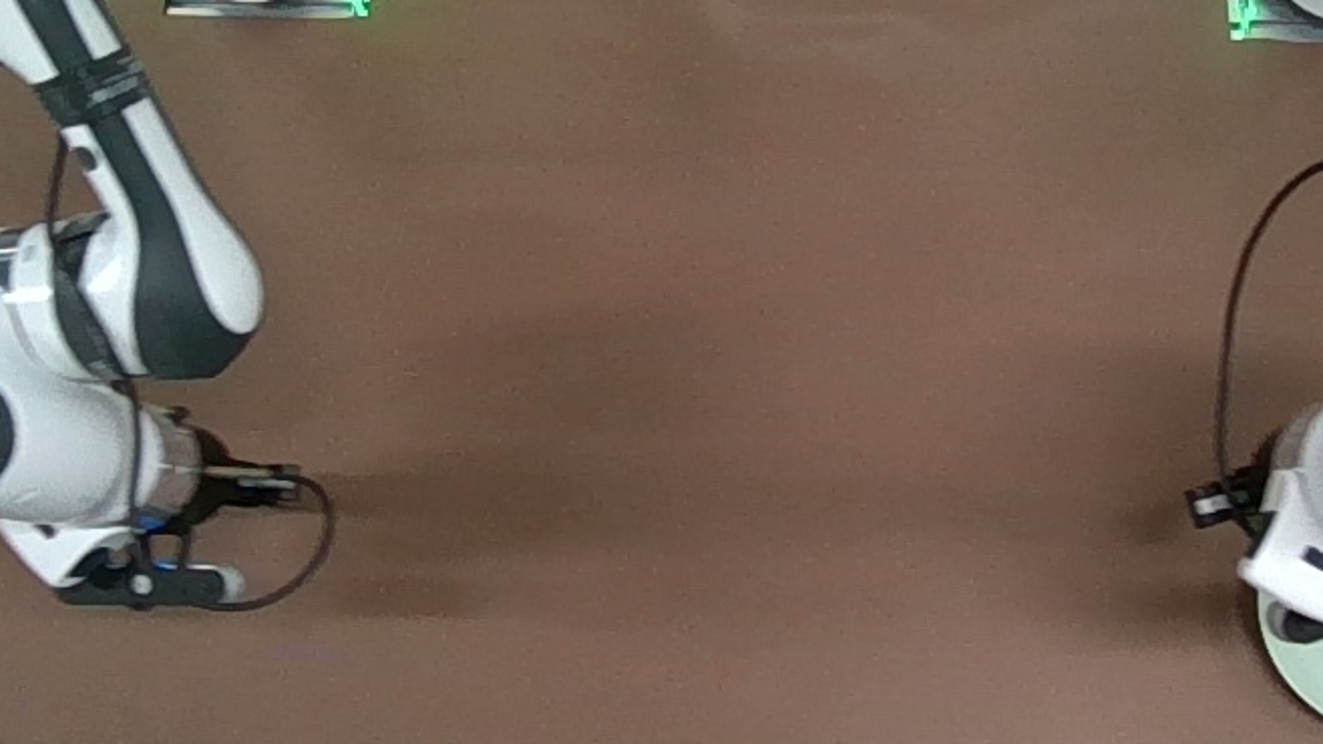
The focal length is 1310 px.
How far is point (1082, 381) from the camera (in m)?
1.137
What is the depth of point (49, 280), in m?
0.732
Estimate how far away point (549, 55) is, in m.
1.241
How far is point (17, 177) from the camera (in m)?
1.201
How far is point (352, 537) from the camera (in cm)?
109.0
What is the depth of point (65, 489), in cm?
74.2
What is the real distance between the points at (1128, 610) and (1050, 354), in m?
0.233
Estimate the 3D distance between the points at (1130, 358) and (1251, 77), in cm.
31.6
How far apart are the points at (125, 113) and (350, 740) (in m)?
0.523
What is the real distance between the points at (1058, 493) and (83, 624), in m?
0.807
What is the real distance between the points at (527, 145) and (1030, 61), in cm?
47.7
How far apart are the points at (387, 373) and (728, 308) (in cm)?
30.3
